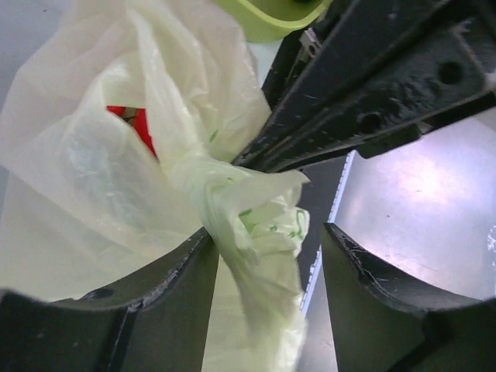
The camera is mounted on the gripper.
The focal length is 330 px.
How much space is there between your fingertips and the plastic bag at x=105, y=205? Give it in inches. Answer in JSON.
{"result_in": 3.5}
